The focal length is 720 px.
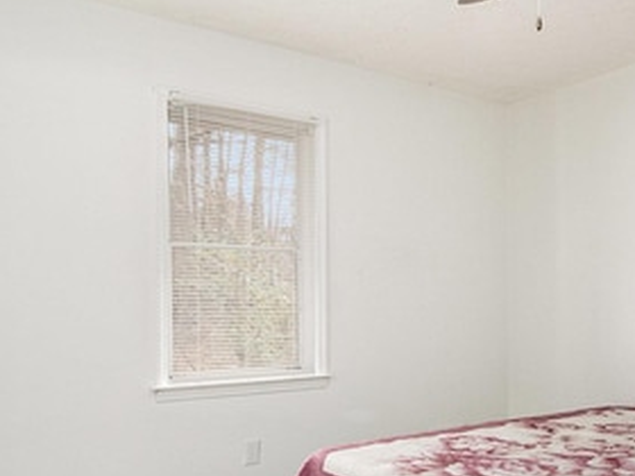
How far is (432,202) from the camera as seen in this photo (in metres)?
4.45

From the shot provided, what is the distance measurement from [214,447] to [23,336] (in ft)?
3.28

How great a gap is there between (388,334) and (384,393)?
1.14 feet

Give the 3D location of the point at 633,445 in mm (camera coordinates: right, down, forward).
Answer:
(1256, 820, 2633)

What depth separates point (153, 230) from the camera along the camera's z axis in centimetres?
358

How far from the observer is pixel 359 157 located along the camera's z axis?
13.8ft

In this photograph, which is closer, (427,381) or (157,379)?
(157,379)

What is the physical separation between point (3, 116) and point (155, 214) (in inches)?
27.4

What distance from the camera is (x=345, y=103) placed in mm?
4187

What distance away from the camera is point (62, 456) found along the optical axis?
3.29 m

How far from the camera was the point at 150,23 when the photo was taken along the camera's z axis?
3.70 m

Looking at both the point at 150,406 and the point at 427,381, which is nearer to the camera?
the point at 150,406

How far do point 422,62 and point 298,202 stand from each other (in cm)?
104

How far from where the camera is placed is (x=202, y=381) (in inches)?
144

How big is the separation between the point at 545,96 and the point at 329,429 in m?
2.48

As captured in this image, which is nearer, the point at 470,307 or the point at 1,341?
the point at 1,341

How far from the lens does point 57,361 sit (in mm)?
3335

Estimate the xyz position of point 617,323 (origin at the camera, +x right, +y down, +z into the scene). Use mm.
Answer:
(1740, 482, 3934)

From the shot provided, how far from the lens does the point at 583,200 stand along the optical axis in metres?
4.22

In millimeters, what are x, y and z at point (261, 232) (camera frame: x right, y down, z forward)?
(-271, -17, 3931)

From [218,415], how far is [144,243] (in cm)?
91
